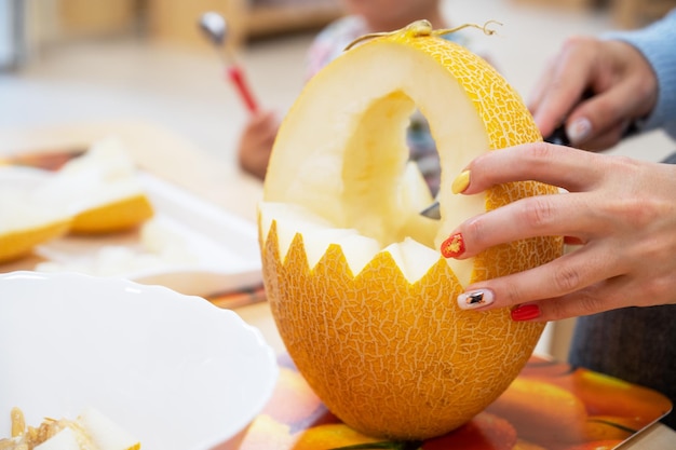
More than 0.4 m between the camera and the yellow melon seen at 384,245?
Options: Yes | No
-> Yes
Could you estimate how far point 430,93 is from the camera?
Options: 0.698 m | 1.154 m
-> 0.698 m
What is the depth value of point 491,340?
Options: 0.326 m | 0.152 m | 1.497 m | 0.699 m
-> 0.699 m
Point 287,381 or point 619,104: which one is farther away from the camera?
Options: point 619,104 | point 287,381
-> point 619,104
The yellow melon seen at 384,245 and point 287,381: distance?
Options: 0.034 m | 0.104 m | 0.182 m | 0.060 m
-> 0.104 m
